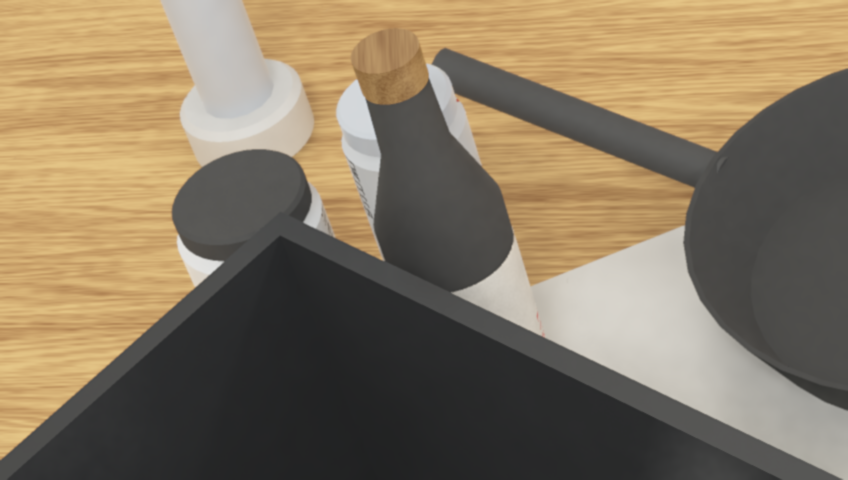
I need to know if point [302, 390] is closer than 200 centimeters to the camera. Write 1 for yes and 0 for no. 1
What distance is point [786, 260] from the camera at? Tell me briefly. Point [786, 260] sits about 107.8 centimeters away.
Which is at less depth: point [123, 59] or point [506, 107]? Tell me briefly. It looks like point [506, 107] is nearer.
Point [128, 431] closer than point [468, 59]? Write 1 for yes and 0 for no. 1
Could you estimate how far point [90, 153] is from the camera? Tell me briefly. It's roughly 129.6 centimeters from the lens.
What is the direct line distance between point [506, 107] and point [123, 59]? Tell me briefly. Roughly 32.7 centimeters.
